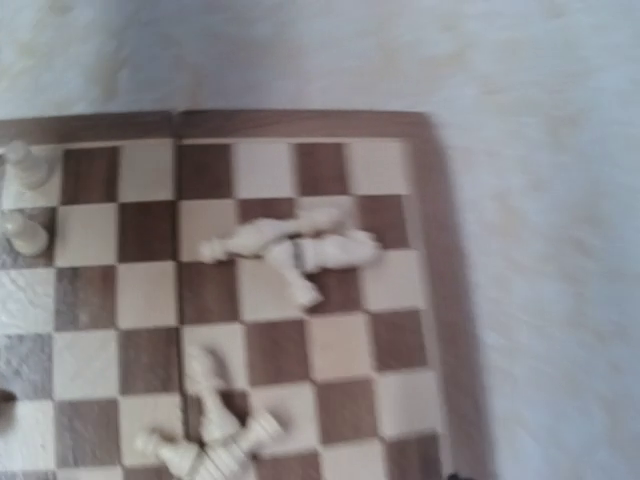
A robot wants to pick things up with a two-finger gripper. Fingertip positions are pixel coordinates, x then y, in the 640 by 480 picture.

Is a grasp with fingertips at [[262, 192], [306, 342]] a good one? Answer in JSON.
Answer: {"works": true}

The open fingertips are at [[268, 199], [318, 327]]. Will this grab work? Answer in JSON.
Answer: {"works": true}

